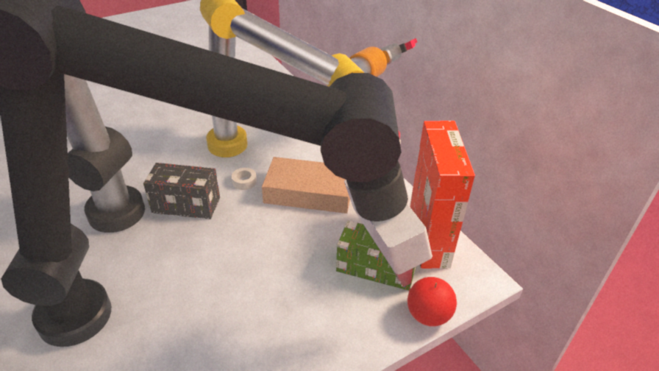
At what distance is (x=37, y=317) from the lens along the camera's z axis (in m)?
0.82

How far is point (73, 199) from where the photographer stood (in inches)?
42.50

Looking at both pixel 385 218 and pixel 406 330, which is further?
pixel 406 330

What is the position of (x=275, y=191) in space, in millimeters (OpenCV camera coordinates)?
(-108, 11, 1052)

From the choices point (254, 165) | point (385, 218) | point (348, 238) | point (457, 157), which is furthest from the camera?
point (254, 165)

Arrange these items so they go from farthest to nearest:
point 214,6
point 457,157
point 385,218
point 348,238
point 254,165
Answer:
1. point 254,165
2. point 214,6
3. point 348,238
4. point 457,157
5. point 385,218

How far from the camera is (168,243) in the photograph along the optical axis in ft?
3.26

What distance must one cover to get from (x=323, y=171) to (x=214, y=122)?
0.27m

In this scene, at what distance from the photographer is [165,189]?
1.00m

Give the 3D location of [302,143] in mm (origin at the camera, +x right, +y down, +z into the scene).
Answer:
(-63, -100, 1239)

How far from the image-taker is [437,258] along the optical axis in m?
0.94

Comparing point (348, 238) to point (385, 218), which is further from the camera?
point (348, 238)

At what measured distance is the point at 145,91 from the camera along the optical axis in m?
0.54

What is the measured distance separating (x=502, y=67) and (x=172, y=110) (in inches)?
31.66

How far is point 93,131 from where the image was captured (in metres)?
0.89

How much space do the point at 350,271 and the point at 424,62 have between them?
70.7 cm

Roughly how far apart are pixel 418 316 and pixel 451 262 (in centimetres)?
15.4

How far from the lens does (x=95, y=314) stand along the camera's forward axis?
83.0cm

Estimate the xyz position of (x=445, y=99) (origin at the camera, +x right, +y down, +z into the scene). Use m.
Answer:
(0.304, -0.227, 1.383)

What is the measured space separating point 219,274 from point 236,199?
0.20 metres

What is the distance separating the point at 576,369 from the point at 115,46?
1694mm

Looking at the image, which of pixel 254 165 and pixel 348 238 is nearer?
pixel 348 238

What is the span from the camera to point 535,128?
1151mm
